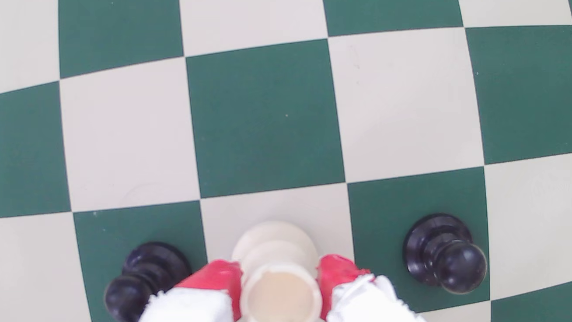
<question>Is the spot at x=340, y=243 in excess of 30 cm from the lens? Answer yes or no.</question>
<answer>No</answer>
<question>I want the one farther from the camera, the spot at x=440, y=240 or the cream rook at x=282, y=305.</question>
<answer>The spot at x=440, y=240</answer>
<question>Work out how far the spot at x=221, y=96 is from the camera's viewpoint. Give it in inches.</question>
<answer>5.5 in</answer>
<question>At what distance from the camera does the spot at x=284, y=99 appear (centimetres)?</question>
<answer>13.8 cm</answer>
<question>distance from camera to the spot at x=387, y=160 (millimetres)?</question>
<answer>137 mm</answer>
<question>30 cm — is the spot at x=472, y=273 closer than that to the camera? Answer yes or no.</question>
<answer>Yes</answer>
